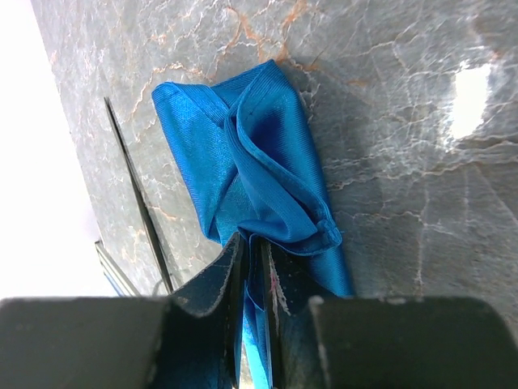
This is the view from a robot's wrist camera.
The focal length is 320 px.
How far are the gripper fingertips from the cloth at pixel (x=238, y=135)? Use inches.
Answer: about 2.1 inches
